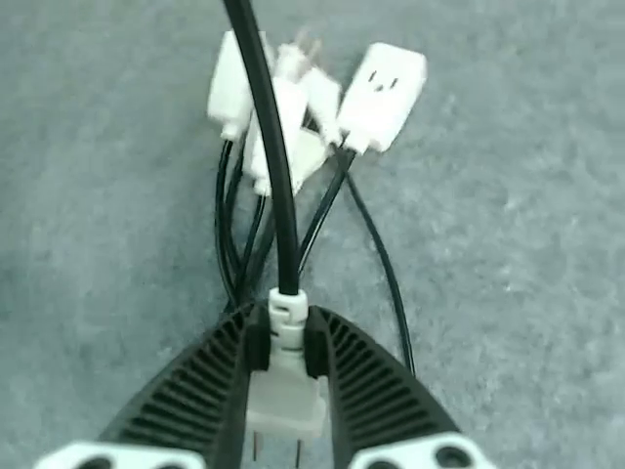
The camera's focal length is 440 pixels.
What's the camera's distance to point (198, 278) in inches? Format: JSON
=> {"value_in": 9.4}
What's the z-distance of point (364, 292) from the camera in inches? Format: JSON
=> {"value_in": 8.4}
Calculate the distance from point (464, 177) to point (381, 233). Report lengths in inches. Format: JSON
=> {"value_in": 1.9}
